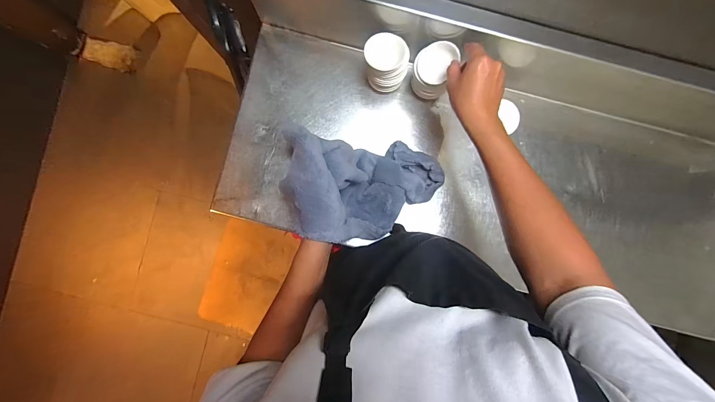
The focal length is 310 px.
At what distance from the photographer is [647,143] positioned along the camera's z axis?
2.122 ft

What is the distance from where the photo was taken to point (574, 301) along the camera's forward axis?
1.068ft

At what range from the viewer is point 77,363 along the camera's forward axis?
1.57 meters

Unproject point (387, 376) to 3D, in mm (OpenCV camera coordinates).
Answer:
(24, 140, 245)

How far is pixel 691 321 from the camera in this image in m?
0.65

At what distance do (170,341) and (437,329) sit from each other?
191.9 centimetres

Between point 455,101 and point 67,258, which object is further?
point 67,258

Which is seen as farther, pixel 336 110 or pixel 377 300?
pixel 336 110

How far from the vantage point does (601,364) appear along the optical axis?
26.4cm

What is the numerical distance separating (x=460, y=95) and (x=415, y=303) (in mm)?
318

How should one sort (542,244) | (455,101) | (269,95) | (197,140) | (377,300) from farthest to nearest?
(197,140), (269,95), (455,101), (542,244), (377,300)

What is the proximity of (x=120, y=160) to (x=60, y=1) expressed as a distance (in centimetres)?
72.4

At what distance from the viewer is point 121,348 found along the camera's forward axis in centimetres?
161.1

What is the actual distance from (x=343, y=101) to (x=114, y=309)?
1.73m

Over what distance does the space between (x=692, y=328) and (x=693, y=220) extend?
0.23 m

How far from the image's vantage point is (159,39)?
152.8cm

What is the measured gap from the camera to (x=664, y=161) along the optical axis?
0.64 meters

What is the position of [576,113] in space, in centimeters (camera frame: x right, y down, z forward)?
(45.4, -18.2, 63.6)

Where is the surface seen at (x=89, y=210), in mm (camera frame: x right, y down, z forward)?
(-1379, 50, 1577)

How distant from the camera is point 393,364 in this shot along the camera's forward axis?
10.08 inches

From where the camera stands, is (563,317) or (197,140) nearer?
(563,317)

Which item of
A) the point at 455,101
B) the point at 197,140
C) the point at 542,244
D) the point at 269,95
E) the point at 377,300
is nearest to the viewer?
the point at 377,300

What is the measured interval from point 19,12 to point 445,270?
1973 mm
